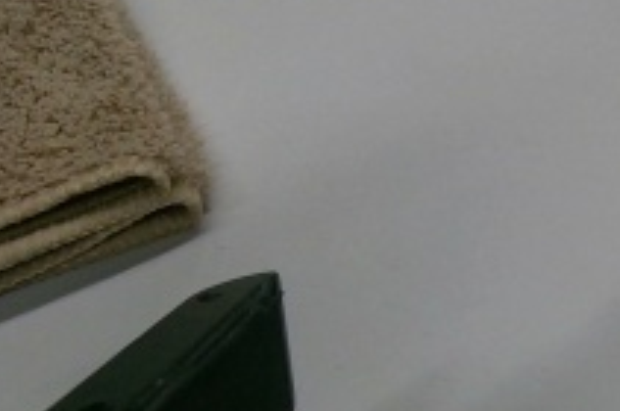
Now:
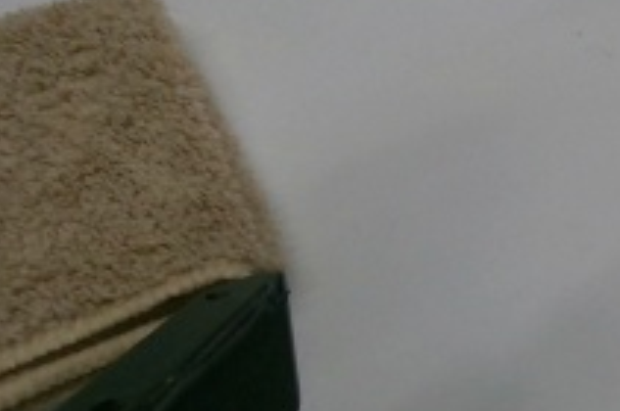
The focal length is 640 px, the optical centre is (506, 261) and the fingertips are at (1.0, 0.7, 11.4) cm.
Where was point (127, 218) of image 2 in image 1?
[25, 122]
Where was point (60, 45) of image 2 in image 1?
out of view
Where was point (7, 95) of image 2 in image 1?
out of view
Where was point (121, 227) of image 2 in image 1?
[18, 130]
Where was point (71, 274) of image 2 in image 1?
out of view
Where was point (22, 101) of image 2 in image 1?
out of view
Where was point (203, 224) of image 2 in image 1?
[112, 125]
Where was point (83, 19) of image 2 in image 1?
out of view
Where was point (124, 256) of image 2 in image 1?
[20, 158]
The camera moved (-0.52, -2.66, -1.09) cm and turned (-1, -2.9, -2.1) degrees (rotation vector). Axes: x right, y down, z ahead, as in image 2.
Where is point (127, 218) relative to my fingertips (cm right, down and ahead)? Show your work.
Same point in image 1: (25, 122)
Lens distortion: small
Corrected for the turn = (25, 122) rotated by (1, 2.9, 2.1) degrees = (77, 99)
Disparity in y = 99 - 218 = -119 px
Pixels from centre = 99 - 261 = -162 px
Depth = (focal length · move down - pixels from centre · move ahead) / disparity = (640 · (-2.66) - (-162) · (-1.09)) / (-119) = (-1702.4 - 176.58) / (-119) = -1878.98 / (-119) = 15.8 cm
Right of the camera = (x - centre x) · depth / focal length = (127 - 506) · 15.8 / 640 = -9.4 cm
Down from the camera = (y - centre y) · depth / focal length = (218 - 261) · 15.8 / 640 = -1.1 cm
Offset = (right, down, depth) - fingertips = (-9.4, -1.1, 15.8) - (1.0, 0.7, 11.4) = (-10.4, -1.8, 4.4) cm
Between the fingers? no
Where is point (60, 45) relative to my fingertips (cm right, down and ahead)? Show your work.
Same point in image 1: out of view, so can't triangulate
Depth ≈ 18.5 cm
Right of the camera ≈ -13.1 cm
Down from the camera ≈ -6.3 cm
Offset = (right, down, depth) - fingertips = (-13.1, -6.3, 18.5) - (1.0, 0.7, 11.4) = (-14.1, -7.0, 7.1) cm
Between the fingers? no
